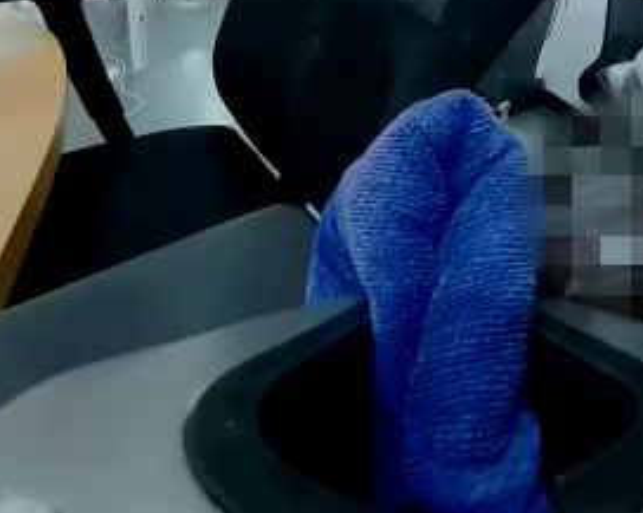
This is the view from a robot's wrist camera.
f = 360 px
Which of the point at (169, 65) or the blue cloth at (429, 218) is the shorter distance from the camera? Answer: blue cloth at (429, 218)
How far is the point at (204, 53) from where the picture was taken? Measure in inches. Answer: 75.7
What is the Euclidean distance between the point at (169, 65) and the blue cloth at (429, 218)? Measure in inches. Answer: 85.2
